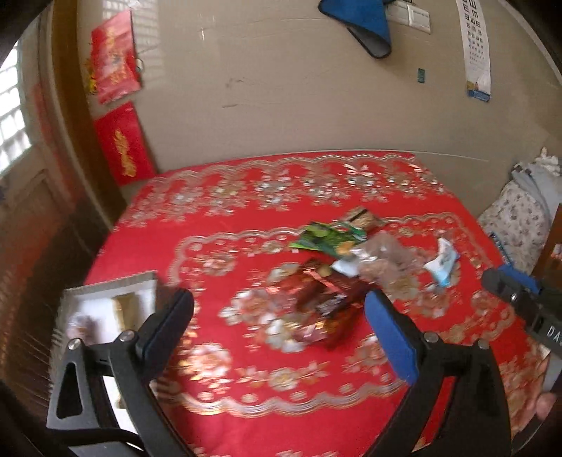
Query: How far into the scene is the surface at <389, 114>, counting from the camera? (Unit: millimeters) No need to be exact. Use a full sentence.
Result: The estimated depth of the surface at <389, 114> from the camera is 507 mm.
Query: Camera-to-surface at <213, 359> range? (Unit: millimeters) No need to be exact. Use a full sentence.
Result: From the viewpoint of this photo, the surface at <213, 359> is 213 mm away.
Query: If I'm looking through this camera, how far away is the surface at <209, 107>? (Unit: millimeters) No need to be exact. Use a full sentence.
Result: The z-distance from the camera to the surface at <209, 107> is 482 mm.
